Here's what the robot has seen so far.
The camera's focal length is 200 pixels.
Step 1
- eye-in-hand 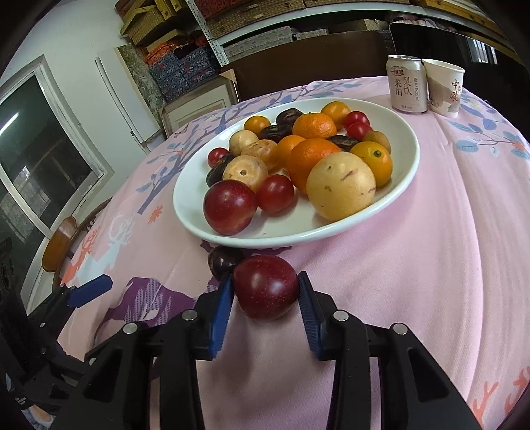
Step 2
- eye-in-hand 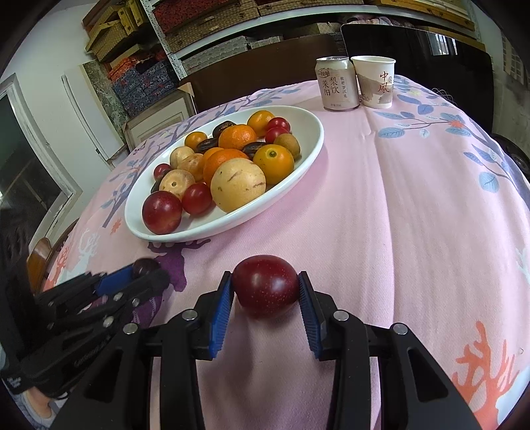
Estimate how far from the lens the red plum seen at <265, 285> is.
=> The camera sees the red plum seen at <265, 285> at a depth of 0.100 meters.
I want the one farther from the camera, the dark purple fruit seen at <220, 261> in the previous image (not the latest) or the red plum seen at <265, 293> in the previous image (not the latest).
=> Measured from the camera, the farther of the dark purple fruit seen at <220, 261> in the previous image (not the latest) and the red plum seen at <265, 293> in the previous image (not the latest) is the dark purple fruit.
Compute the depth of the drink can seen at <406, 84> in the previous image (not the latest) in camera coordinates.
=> The estimated depth of the drink can seen at <406, 84> in the previous image (not the latest) from the camera is 0.183 meters.
